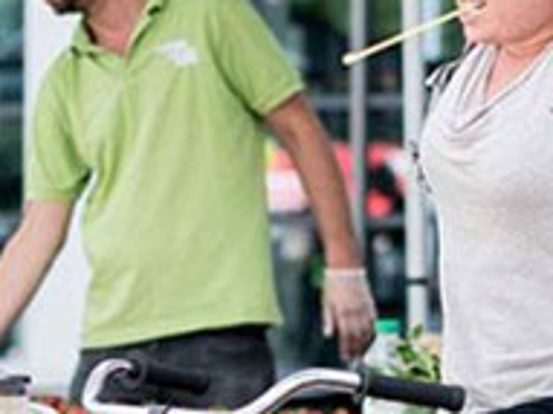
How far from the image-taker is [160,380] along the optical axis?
3761mm

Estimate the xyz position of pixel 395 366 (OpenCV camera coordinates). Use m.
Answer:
(0.20, 0.26, 4.73)

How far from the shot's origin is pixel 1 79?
40.6 feet

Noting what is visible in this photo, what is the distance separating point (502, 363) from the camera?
3.39 metres

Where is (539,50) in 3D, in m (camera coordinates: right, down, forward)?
(0.31, -0.18, 3.39)

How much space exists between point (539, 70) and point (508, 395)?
0.39 metres

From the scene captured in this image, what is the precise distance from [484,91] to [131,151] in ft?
6.87

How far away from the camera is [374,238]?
11.3 metres

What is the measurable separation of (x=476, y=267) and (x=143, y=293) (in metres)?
2.09

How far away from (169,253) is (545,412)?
2.17 metres

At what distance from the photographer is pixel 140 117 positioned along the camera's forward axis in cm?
542

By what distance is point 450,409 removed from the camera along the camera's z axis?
11.3 feet

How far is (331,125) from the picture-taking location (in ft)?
37.3

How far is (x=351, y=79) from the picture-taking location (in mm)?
11254

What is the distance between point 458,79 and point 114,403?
0.71 meters

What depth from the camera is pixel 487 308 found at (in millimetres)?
3389

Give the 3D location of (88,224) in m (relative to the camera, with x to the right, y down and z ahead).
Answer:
(-0.36, 0.03, 5.54)
